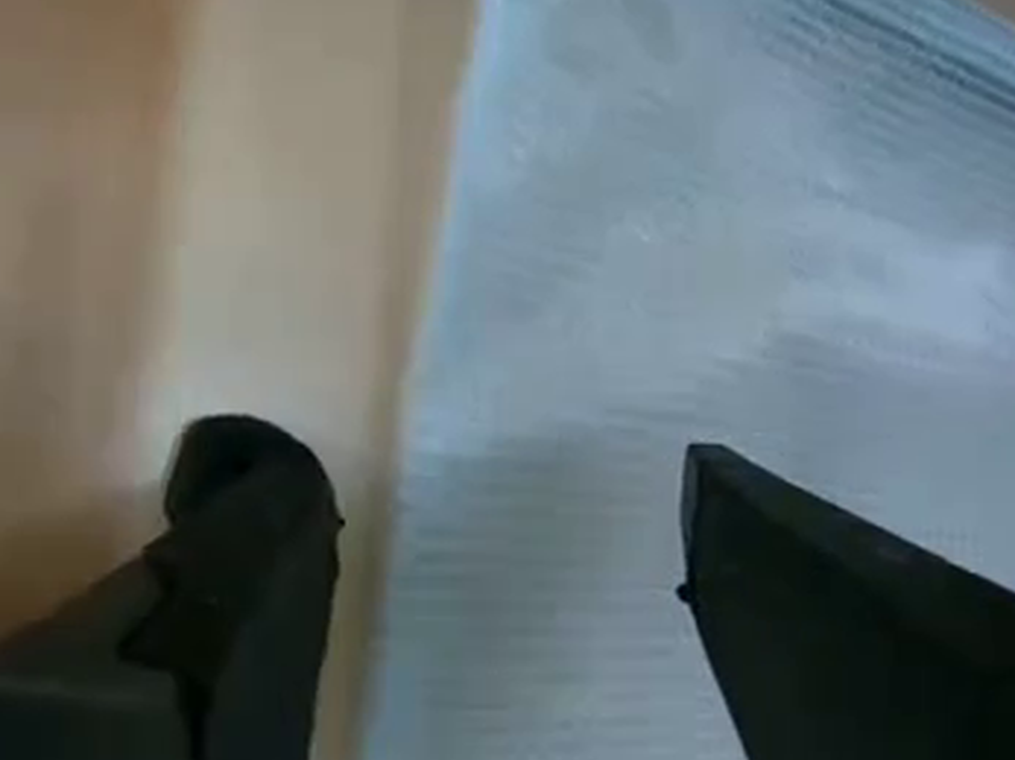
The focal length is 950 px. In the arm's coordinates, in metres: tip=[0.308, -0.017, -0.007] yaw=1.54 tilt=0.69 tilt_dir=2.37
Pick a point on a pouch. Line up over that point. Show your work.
Pouch: at (653, 422)
Where the gripper would land: (489, 476)
Offset right in the image ~ 0.027 m
Offset up in the image ~ 0.007 m
Image right, in the arm's axes = (cos(yaw), sin(yaw)) = (cos(1.54), sin(1.54)) = (0.031, 1.000)
Image up, in the arm's axes = (-sin(yaw), cos(yaw)) = (-1.000, 0.031)
Move = offset right * image right + offset up * image up = 0.027 * (0.031, 1.000) + 0.007 * (-1.000, 0.031) = (-0.006, 0.027) m
Goal = tip + move = (0.308, -0.017) + (-0.006, 0.027) = (0.302, 0.010) m
Length of the move = sqrt((-0.006)**2 + 0.027**2) = 0.028 m
Already lined up (within 0.02 m)? 0.028 >= 0.02, so no
